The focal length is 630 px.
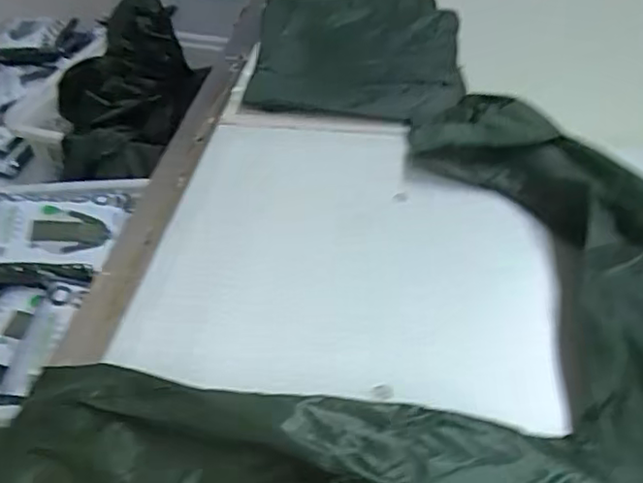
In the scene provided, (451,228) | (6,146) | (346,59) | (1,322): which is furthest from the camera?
(6,146)

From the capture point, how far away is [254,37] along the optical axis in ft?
3.006

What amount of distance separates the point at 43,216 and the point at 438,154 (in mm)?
861

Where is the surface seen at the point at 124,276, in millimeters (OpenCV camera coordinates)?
(-189, 34, 605)

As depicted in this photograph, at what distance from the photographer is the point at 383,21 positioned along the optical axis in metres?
0.964

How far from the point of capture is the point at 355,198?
683 mm

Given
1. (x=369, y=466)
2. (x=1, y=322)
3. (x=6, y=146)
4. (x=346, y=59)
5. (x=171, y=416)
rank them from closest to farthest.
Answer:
(x=369, y=466) → (x=171, y=416) → (x=346, y=59) → (x=1, y=322) → (x=6, y=146)

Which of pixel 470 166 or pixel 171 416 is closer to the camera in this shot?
pixel 171 416

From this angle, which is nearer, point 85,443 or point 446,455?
point 446,455

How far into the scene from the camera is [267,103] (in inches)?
31.62

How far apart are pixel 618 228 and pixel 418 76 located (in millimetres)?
348

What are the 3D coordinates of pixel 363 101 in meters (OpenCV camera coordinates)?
(0.052, -0.175, 0.789)

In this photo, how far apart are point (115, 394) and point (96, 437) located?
0.034 m

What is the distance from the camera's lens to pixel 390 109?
2.564 ft

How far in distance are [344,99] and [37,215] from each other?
28.89 inches

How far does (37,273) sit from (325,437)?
2.979ft

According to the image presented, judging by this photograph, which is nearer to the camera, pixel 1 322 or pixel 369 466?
pixel 369 466

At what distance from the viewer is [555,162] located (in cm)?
64.7

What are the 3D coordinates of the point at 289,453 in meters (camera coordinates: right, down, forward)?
(-0.022, 0.142, 0.425)

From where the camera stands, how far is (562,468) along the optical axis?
414 millimetres

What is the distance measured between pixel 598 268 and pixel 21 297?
0.993 meters

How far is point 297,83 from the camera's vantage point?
2.699 feet

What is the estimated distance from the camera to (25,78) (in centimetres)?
202.2
